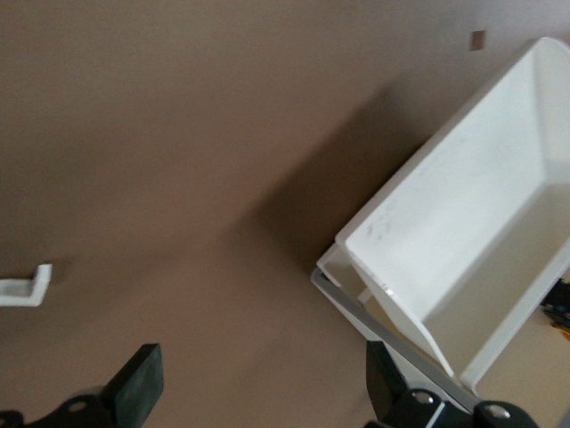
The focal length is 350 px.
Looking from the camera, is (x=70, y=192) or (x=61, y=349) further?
(x=61, y=349)

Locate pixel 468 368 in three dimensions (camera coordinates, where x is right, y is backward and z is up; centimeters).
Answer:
(15.3, -29.0, -12.8)

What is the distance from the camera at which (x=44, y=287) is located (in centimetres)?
27.8

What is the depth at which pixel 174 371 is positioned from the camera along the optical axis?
389 mm

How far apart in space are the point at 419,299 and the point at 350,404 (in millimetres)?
356

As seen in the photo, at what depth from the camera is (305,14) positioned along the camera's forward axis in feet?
1.09

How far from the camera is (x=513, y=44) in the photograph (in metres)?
0.51

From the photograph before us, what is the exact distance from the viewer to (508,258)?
1.151ft

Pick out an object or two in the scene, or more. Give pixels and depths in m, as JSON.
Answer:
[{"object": "small white bracket", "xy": [26, 288], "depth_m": 0.278}]

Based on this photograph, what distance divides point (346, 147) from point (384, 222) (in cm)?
14.6

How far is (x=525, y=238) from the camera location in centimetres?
35.5

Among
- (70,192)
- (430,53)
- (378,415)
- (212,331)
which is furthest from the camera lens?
(430,53)

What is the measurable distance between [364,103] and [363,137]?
0.130 ft

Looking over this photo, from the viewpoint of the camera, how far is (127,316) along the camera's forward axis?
0.34 meters

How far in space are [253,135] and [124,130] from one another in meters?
0.12

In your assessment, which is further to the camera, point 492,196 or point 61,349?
point 492,196

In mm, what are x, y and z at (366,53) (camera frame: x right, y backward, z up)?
(88, -382, 182)

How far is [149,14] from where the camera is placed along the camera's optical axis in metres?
0.27
